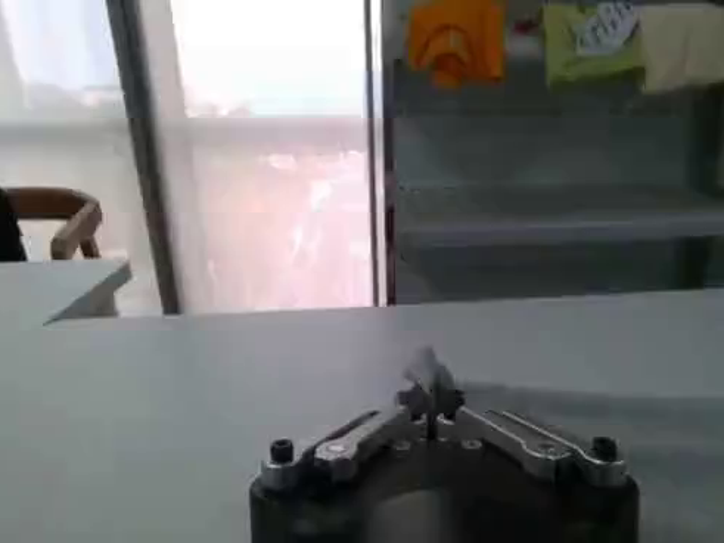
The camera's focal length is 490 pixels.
viewer distance to pixel (39, 127)	1.51 m.
true distance pixel (612, 28) to pixel (255, 62)	0.96 m.
depth reading for pixel (643, 269)	1.40 m.
closest between pixel (612, 28) and pixel (251, 92)	Pixel (612, 28).
line length pixel (443, 59) to pixel (251, 92)	0.76 m.
line length pixel (39, 127) to pixel (653, 137)	1.80 m.
camera-to-pixel (443, 59) distance	0.87 m.
